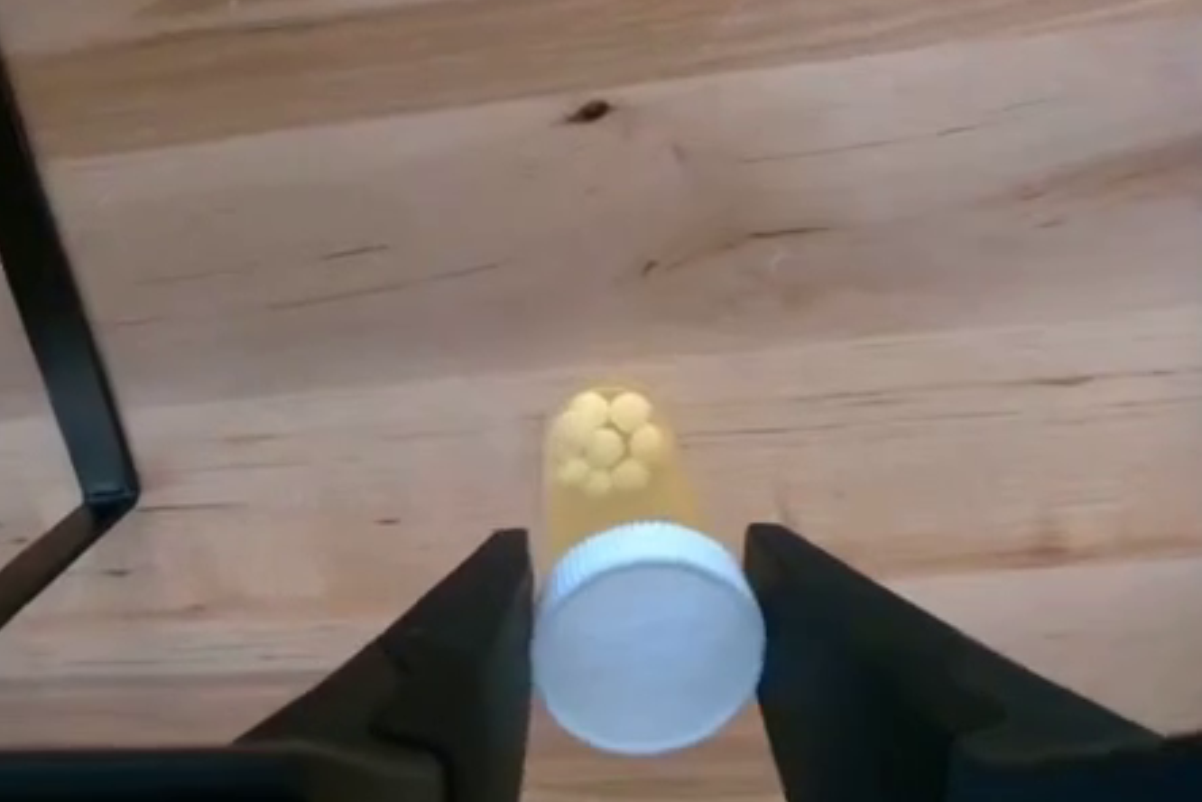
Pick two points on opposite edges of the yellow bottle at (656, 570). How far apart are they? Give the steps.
True size ≈ 2.0 cm
Edge pixels: (553, 570), (740, 570)
Size in the image = 740 - 553 = 187 px
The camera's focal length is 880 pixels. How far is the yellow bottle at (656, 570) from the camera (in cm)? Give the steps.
Distance from the camera = focal length × true size / size in the image = 880 × 2.0 / 187 = 9.4 cm
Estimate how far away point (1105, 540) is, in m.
0.159
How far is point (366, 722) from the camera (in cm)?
6.1
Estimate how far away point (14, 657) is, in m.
0.184
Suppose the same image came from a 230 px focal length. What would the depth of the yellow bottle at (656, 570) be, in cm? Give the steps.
Distance from the camera = focal length × true size / size in the image = 230 × 2.0 / 187 = 2.5 cm
